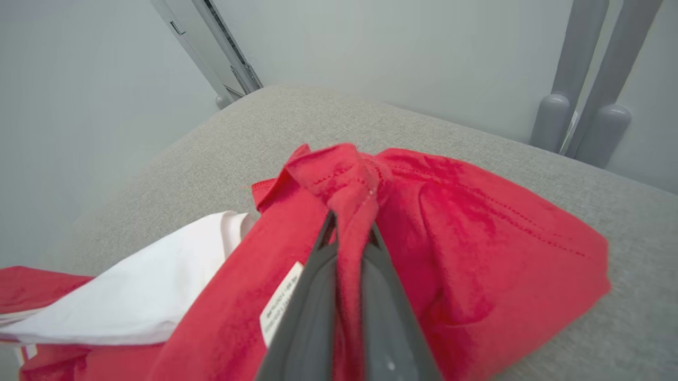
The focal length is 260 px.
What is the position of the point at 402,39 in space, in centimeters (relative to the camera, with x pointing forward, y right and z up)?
(47.0, 11.6, 26.9)

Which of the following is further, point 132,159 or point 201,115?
point 201,115

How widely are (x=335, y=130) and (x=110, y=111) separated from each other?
737 mm

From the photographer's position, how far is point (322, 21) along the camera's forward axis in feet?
1.86

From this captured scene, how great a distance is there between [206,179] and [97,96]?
1.990ft

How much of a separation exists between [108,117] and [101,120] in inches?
0.71

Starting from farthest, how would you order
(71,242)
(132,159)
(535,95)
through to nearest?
1. (132,159)
2. (535,95)
3. (71,242)

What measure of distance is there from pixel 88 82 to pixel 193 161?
1.742 feet

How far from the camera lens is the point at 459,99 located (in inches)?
18.67

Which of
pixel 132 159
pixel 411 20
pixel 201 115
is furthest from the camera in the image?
pixel 201 115

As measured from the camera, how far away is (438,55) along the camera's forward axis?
44.6 cm

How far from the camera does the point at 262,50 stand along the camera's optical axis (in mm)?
783

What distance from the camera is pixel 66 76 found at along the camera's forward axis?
58.0cm

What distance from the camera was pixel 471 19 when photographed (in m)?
0.37

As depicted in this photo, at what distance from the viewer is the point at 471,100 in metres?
0.46

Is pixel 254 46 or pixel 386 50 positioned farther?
pixel 254 46

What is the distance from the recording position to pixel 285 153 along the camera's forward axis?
1.029ft

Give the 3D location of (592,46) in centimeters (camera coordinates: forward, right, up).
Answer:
(30.1, 30.9, 17.1)

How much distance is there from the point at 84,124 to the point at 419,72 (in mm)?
814

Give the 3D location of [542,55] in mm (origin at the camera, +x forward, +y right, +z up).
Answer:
(346, 278, 180)

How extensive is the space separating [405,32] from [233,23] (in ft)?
1.96

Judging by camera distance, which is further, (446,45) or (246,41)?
(246,41)

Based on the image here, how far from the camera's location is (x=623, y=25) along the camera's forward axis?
0.27m
